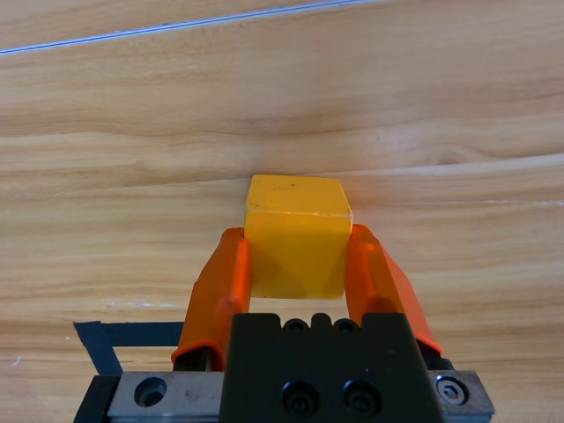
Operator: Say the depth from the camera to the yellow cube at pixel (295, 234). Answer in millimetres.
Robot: About 131mm.
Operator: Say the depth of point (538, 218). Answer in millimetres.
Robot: About 157mm.
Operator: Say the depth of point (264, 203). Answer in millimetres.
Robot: About 132mm.
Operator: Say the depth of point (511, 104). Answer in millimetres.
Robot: About 137mm.
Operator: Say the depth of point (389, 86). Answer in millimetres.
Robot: About 139mm.
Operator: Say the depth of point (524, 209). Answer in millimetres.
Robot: About 155mm.
